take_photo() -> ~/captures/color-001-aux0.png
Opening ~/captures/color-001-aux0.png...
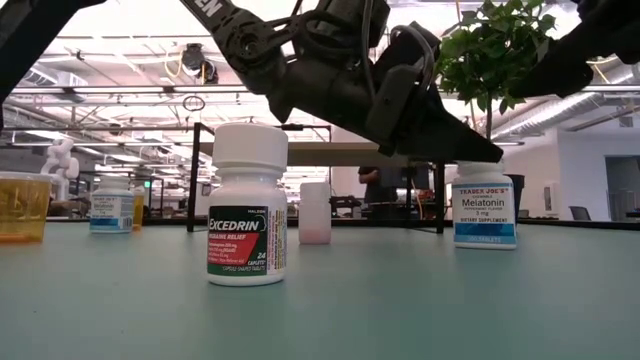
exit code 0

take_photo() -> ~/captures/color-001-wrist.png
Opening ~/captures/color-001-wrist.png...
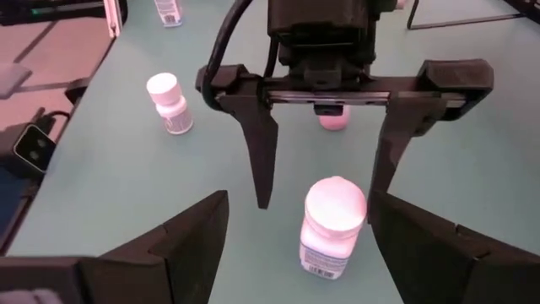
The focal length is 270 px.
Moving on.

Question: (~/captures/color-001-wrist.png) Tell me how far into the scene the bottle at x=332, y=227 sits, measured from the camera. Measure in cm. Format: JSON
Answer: {"result_cm": 16.4}

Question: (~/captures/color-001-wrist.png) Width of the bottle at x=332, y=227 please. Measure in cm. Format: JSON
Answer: {"result_cm": 3.7}

